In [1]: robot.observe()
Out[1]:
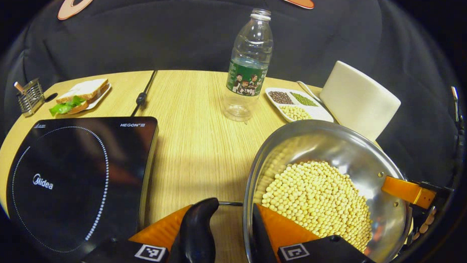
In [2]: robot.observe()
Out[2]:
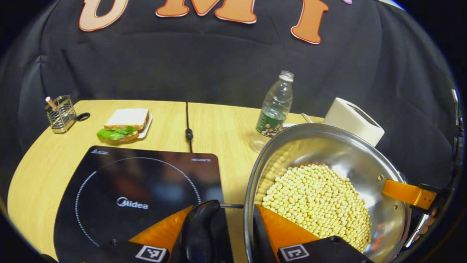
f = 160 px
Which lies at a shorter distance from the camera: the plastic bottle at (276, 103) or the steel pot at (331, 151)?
Measured from the camera, the closer of the plastic bottle at (276, 103) and the steel pot at (331, 151) is the steel pot.

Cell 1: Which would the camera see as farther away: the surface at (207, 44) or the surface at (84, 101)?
Between the surface at (207, 44) and the surface at (84, 101), the one lying at greater depth is the surface at (207, 44).

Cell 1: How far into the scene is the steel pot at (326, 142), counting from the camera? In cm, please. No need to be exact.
The depth of the steel pot at (326, 142) is 22 centimeters.

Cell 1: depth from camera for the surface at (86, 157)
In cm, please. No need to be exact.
The distance from the camera to the surface at (86, 157) is 12 centimeters.

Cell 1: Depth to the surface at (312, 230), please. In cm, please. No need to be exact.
Along the camera's viewing axis, the surface at (312, 230) is 14 centimeters out.

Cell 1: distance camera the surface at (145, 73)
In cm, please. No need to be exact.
The estimated depth of the surface at (145, 73) from the camera is 43 centimeters.

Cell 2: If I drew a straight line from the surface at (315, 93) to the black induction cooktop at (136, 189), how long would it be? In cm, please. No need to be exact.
Measured point to point, the surface at (315, 93) and the black induction cooktop at (136, 189) are 76 centimeters apart.

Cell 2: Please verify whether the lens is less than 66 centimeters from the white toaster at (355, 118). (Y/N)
Y

